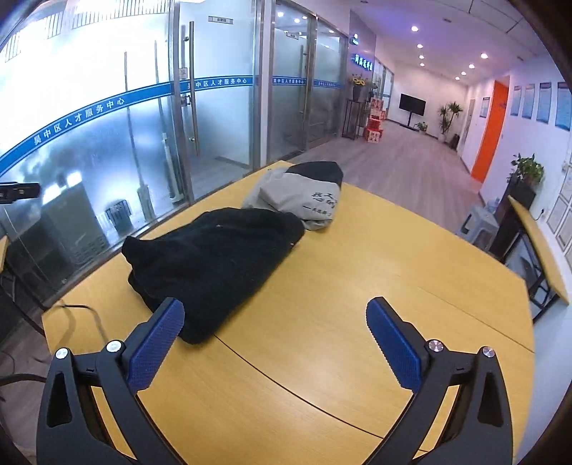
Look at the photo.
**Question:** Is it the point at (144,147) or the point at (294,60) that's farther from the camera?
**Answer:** the point at (294,60)

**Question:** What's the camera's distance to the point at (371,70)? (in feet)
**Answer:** about 11.8 feet

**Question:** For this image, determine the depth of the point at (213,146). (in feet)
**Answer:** about 6.6 feet

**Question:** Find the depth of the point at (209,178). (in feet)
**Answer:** about 7.1 feet

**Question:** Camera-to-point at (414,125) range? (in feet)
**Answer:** about 16.8 feet

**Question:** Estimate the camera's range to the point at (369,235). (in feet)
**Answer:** about 2.2 feet

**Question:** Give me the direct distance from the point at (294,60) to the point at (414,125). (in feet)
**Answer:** about 17.0 feet

